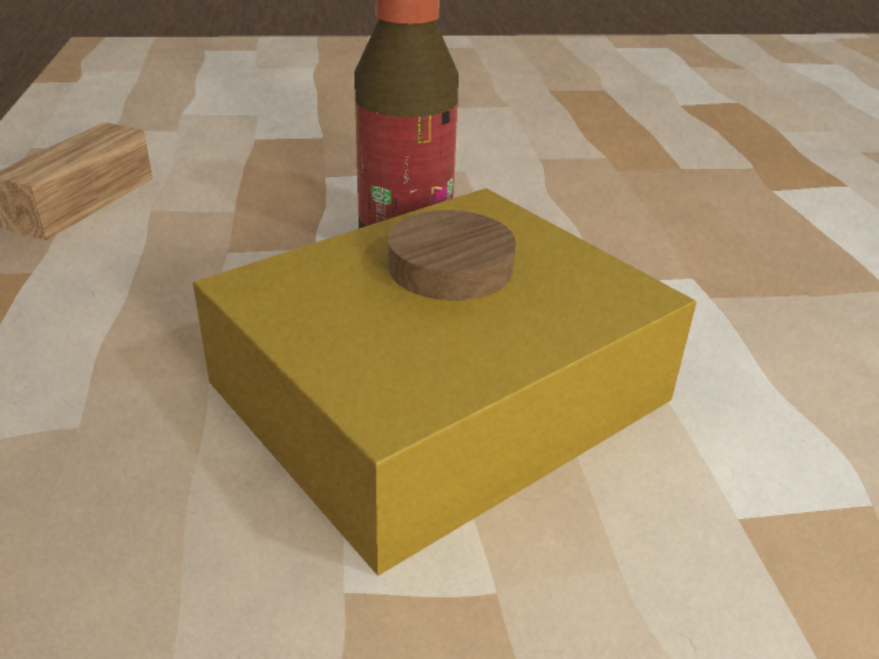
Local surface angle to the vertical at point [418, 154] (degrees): 0
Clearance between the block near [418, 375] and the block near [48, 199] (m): 0.164
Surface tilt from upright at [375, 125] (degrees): 0
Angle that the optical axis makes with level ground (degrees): 35
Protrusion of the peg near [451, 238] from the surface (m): 0.013
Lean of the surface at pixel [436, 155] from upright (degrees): 0
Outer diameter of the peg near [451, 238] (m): 0.050
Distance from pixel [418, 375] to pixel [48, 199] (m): 0.271
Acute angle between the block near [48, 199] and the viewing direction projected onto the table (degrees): 21
